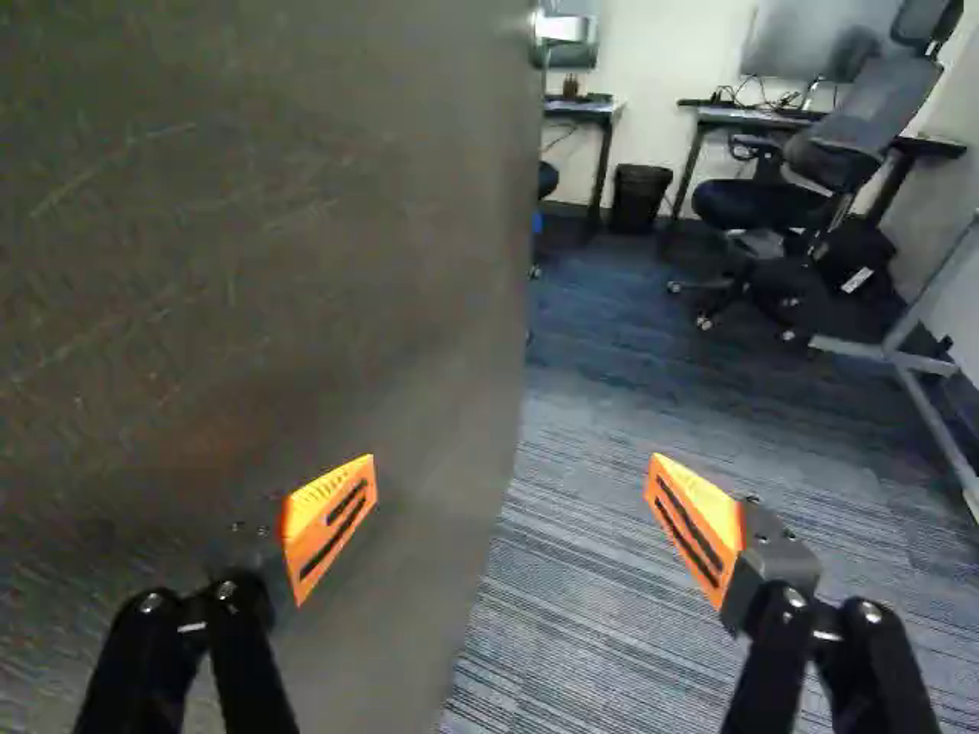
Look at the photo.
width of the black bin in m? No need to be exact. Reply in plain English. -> It's about 0.3 m across.
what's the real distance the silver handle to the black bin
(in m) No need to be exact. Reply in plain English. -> That's roughly 2.3 m.
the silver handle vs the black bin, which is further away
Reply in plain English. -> The black bin is the farther one.
